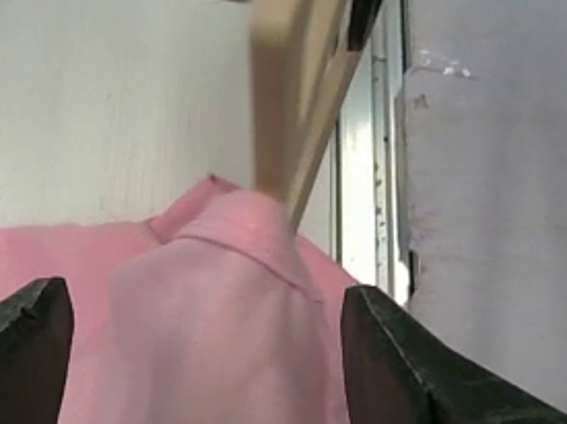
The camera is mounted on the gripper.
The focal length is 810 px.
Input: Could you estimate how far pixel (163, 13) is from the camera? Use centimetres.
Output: About 50.1 centimetres
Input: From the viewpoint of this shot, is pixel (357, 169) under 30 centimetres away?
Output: No
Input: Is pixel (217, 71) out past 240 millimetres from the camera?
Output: Yes
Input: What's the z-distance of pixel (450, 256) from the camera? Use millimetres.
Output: About 462 millimetres
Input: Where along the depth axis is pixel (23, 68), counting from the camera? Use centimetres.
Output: About 49.1 centimetres
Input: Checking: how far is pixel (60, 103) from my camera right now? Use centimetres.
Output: About 48.5 centimetres
